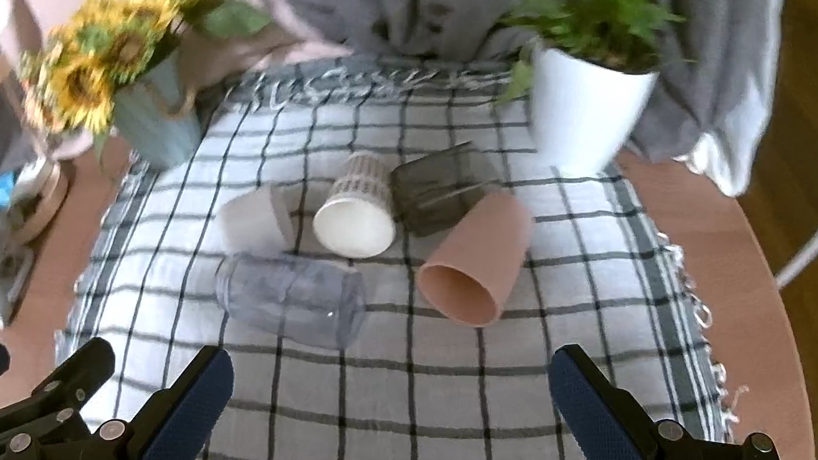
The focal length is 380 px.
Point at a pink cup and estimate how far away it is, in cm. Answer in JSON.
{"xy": [469, 252], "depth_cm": 29.0}
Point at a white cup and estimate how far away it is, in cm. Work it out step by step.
Position in the image: (354, 224)
Edge pixels: (338, 254), (388, 169)
Size in pixels = √((388 - 338)² + (254 - 169)²) = 99 px
True size ≈ 9.7 cm
Distance = focal length · true size / size in pixels = 380 · 9.7 / 99 = 37.2 cm
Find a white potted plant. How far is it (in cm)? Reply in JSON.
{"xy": [587, 69], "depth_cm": 29.7}
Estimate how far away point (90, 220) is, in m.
0.46
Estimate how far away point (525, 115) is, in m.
0.49
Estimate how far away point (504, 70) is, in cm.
50.3
